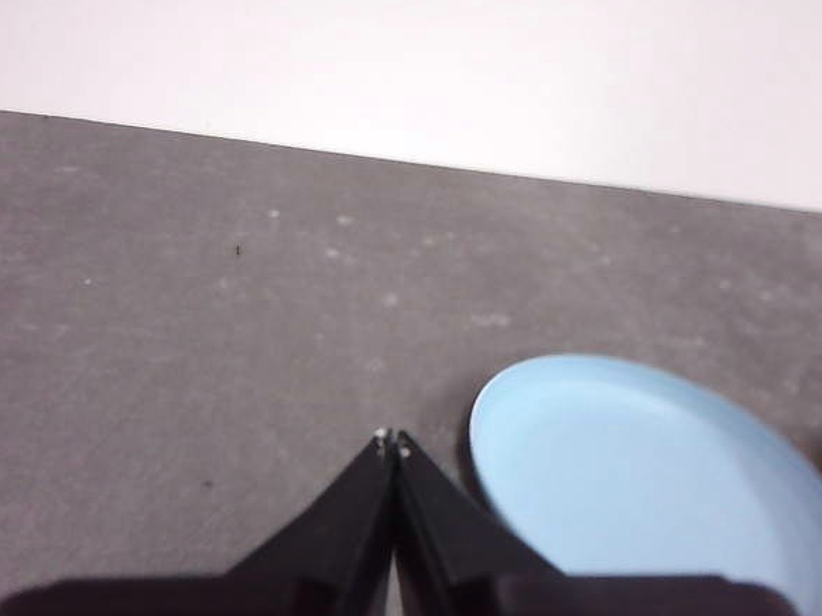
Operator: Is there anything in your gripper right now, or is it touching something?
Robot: I don't see anything held in my gripper.
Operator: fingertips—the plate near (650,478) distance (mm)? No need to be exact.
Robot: 273 mm
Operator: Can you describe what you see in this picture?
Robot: A light blue plate sits on a dark grey, speckled surface with a pale background behind it, and the dark gripper fingers are at the bottom.
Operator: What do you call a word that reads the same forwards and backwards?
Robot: A palindrome
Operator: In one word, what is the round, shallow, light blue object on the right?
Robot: Plate
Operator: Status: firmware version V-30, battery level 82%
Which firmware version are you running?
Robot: My firmware version is V-30.
